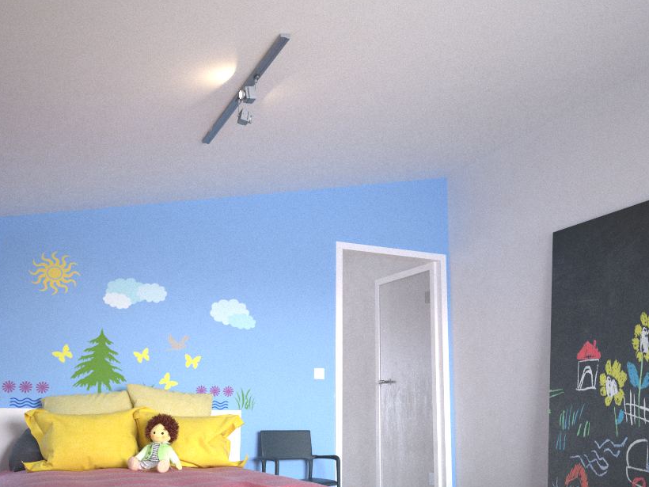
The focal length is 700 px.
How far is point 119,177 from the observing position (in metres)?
4.25

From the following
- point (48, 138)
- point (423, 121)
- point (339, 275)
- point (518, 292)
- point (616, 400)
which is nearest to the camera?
point (48, 138)

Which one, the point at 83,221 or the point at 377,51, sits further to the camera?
the point at 83,221

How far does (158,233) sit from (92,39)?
2497 millimetres

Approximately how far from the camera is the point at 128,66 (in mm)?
2848

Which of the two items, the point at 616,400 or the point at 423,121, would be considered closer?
the point at 616,400

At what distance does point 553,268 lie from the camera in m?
4.70

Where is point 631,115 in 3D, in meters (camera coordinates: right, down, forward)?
(1.89, -0.79, 4.33)

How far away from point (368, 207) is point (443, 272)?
858 millimetres

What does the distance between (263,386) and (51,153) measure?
7.42ft

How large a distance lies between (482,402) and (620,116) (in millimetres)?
2300

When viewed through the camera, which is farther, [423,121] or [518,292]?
[518,292]

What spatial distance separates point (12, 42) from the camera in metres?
2.50

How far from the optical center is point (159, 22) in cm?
256

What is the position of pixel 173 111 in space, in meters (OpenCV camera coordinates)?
(-0.72, -0.63, 3.40)

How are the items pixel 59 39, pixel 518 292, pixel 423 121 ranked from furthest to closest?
pixel 518 292, pixel 423 121, pixel 59 39

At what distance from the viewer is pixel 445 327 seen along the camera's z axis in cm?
578

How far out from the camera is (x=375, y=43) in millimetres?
3113

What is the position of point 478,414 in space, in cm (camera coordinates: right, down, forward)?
(119, 132, 534)

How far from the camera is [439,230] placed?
5.99 metres

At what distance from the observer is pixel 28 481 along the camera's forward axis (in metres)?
3.22

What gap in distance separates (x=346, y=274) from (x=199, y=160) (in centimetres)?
376

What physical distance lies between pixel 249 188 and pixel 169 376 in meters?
1.45
